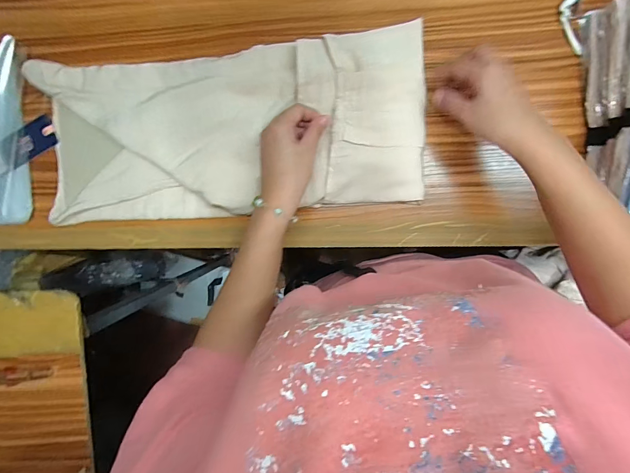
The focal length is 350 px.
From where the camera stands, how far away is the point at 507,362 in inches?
7.46

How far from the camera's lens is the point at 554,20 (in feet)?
1.387

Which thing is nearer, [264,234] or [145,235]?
[264,234]

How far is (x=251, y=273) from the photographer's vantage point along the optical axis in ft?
1.167

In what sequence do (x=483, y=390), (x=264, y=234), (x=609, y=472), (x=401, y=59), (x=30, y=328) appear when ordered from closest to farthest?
(x=609, y=472) < (x=483, y=390) < (x=264, y=234) < (x=401, y=59) < (x=30, y=328)

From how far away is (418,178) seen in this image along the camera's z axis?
0.437m

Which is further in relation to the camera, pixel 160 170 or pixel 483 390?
pixel 160 170

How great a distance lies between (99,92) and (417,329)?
49.6 centimetres

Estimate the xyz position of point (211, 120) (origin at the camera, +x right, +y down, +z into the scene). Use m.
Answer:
(-0.132, -0.148, 0.449)

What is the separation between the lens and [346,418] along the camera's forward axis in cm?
18.3

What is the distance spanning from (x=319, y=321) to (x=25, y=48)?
0.553 meters

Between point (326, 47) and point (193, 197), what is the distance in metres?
0.249

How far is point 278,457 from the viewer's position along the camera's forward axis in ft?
0.570

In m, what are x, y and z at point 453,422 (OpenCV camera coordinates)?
(0.070, 0.094, 0.179)

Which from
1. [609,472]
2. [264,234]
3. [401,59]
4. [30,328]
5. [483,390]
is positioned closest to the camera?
[609,472]

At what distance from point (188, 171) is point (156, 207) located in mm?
75

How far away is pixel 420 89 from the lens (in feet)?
1.361

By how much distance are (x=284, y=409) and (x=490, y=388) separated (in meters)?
0.110

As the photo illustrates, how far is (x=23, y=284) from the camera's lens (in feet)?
1.687

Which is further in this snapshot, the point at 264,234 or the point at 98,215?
the point at 98,215

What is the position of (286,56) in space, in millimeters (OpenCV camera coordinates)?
(-34, -214, 419)

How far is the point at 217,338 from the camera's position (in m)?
0.340

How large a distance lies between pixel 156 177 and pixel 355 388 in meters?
0.392
